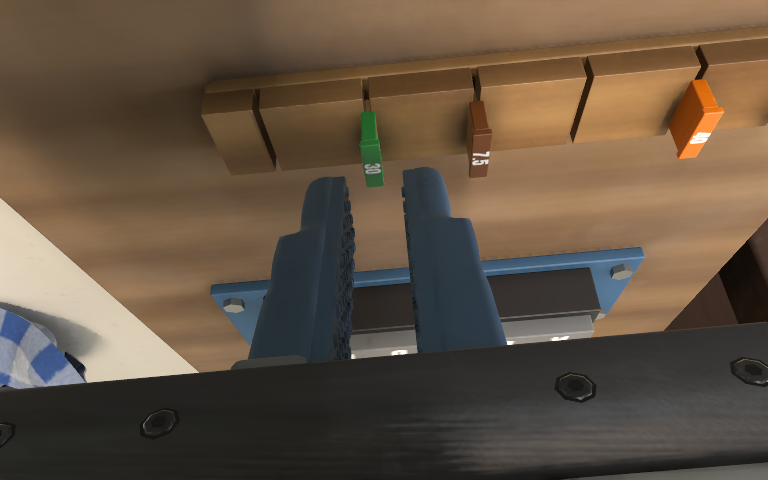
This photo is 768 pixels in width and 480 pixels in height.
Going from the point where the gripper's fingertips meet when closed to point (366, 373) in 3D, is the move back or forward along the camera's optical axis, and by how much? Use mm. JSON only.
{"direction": "back", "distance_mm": 88}

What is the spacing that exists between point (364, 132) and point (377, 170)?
12 mm

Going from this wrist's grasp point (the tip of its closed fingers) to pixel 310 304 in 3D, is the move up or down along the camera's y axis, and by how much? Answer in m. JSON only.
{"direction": "down", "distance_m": 0.022}

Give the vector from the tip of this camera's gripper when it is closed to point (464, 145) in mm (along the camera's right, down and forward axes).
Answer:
(26, -19, 14)

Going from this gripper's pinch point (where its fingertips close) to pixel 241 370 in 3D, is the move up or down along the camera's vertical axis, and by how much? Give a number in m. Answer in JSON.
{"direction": "down", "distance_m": 0.027}

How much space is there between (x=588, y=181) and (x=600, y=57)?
0.230ft

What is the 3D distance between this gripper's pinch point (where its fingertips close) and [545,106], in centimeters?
5.5

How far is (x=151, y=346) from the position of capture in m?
0.394

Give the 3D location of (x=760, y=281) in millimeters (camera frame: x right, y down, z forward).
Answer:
(212, 23, 332)

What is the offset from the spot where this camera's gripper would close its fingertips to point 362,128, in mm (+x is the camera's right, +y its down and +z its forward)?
(-4, -20, -4)

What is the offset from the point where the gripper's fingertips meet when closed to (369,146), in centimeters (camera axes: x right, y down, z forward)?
(-0.2, -1.5, -0.8)

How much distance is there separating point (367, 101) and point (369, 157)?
1.8cm

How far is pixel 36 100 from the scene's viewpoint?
16.9 centimetres

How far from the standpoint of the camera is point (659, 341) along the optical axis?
2.96 inches

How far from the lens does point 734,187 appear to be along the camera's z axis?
0.231 metres

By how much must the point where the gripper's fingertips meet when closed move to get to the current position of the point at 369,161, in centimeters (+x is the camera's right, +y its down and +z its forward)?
(-0.2, -1.2, -0.2)

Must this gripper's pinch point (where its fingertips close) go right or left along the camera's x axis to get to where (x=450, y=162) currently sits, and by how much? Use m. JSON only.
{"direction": "right", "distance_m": 0.025}

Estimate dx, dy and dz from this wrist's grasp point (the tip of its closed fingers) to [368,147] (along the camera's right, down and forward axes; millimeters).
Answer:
(-2, -15, -7)

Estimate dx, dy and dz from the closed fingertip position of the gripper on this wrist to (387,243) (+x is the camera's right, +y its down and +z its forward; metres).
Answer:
(0.003, 0.011, 0.089)

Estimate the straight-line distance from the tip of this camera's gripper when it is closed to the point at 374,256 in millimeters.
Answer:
100
